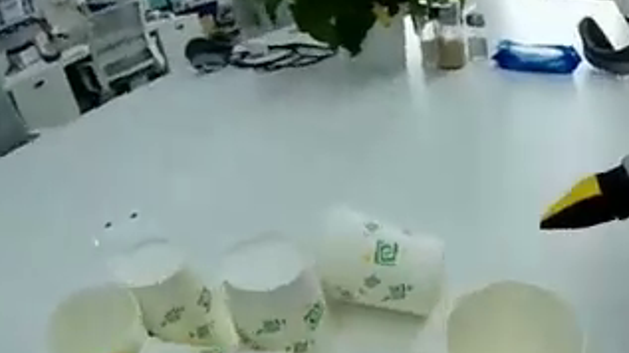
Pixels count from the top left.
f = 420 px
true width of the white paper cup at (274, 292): 5.2 centimetres.
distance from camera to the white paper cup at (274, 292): 22.2 centimetres.
